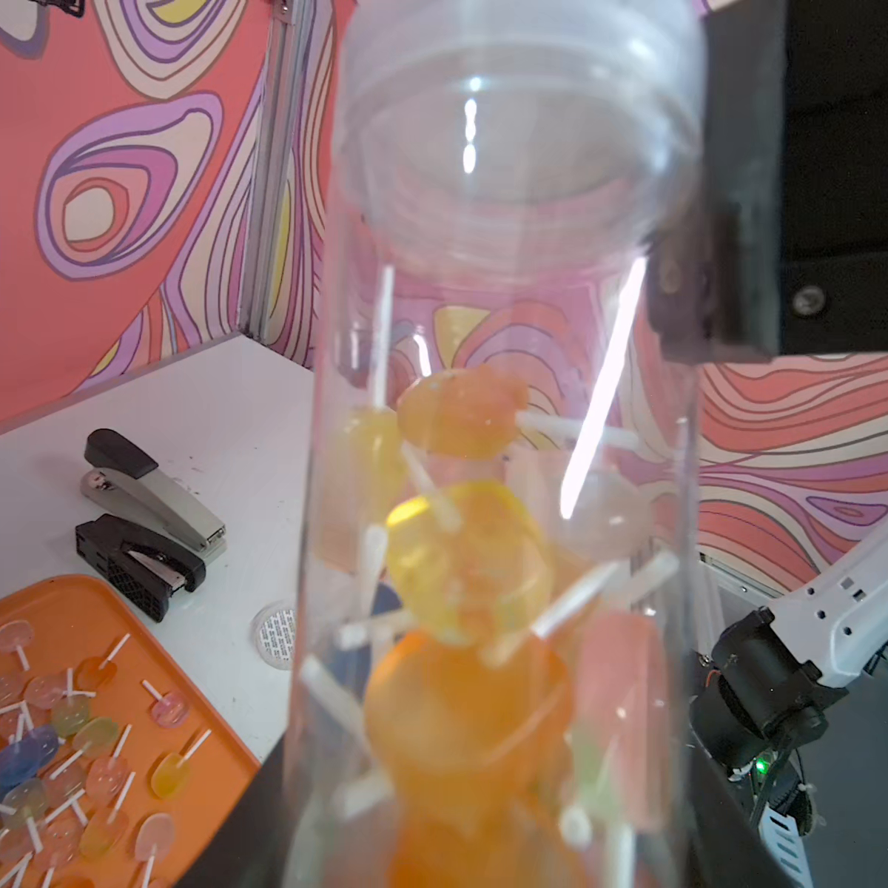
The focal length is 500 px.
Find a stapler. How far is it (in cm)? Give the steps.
Position in the image: (144, 562)
Endpoints: (96, 519), (177, 590)
Span in pixels = sqrt((177 - 96)^2 + (590 - 519)^2) = 108 px
True span ≈ 9.4 cm
Depth = focal length * true span / span in pixels = 500 * 9.4 / 108 = 43.5 cm
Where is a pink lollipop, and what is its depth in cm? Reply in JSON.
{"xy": [16, 633], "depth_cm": 36.0}
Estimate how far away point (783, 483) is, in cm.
67.9
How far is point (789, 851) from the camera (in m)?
0.430
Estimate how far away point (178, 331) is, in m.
0.725
